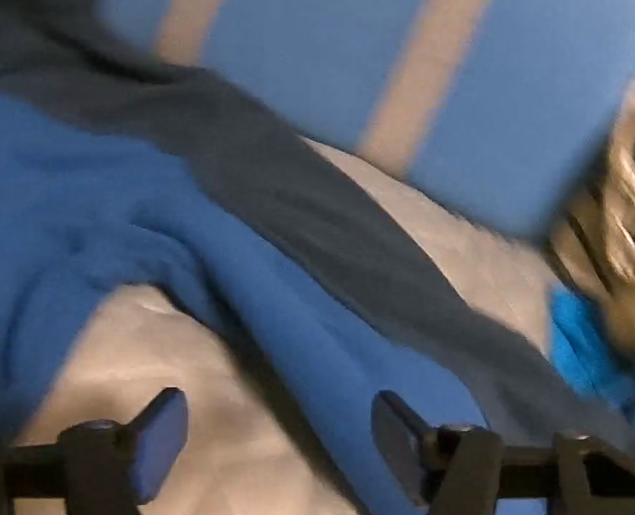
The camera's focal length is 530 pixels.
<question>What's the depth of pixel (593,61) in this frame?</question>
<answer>42.3 centimeters from the camera.</answer>
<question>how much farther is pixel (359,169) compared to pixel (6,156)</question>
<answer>I'd say 18.4 centimeters.</answer>
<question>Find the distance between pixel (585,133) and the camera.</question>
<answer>44.2 centimeters from the camera.</answer>
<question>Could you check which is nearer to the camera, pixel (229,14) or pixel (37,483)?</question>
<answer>Pretty sure it's pixel (37,483).</answer>
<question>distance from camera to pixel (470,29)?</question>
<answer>That's 43.1 centimeters.</answer>
